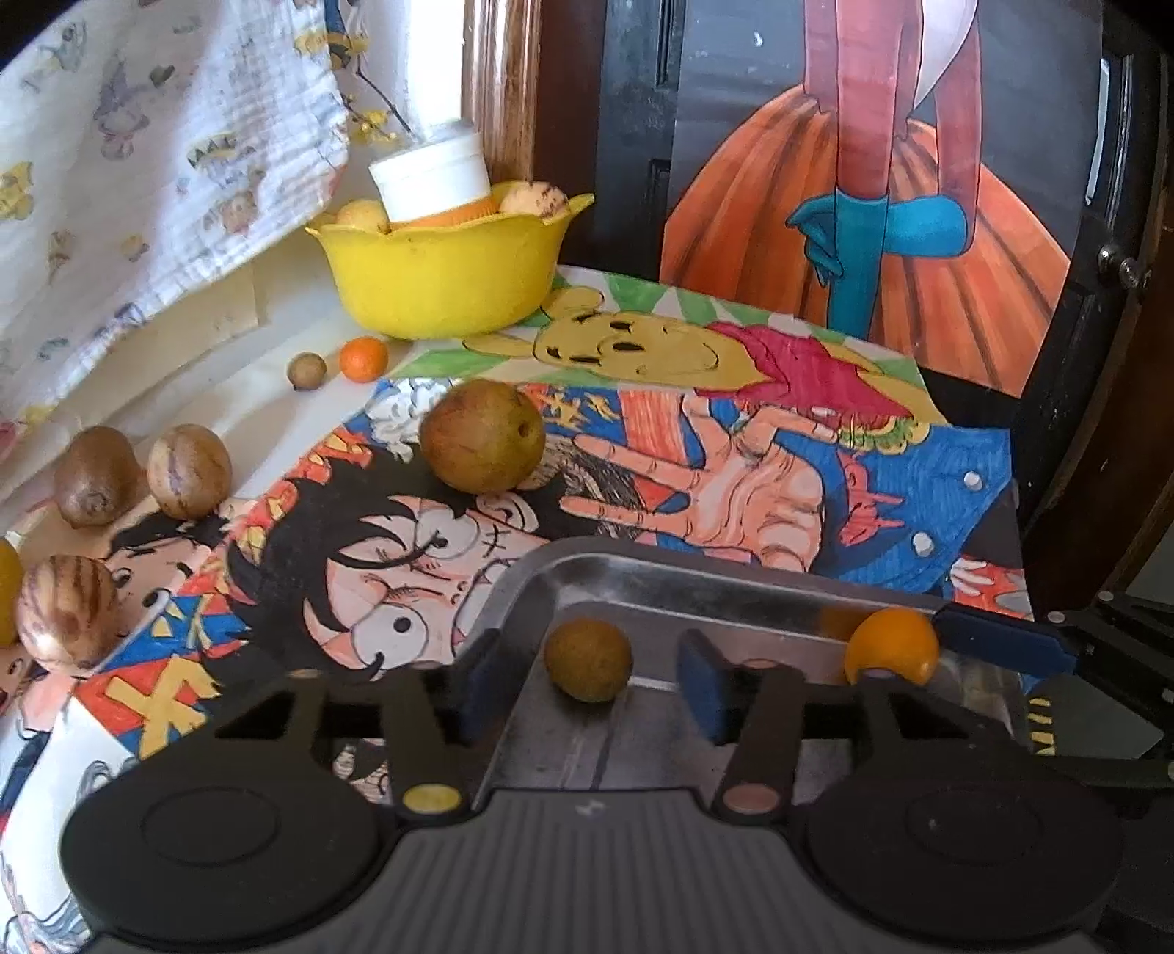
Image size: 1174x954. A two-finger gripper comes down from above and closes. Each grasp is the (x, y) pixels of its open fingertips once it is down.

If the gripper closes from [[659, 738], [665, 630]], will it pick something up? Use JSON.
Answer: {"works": false, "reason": "misses"}

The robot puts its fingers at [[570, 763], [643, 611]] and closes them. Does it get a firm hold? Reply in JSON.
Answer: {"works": true}

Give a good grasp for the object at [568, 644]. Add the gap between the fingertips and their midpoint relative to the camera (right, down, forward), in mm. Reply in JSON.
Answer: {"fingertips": [[566, 740], [608, 613]], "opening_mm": 53, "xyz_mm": [-1, 54, 176]}

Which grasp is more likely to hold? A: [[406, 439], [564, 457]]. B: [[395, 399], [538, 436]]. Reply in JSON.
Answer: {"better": "A", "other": "slips"}

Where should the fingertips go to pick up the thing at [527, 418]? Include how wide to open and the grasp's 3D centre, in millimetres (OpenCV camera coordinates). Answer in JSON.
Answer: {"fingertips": [[407, 437], [558, 469]], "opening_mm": 77, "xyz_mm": [-52, -26, 244]}

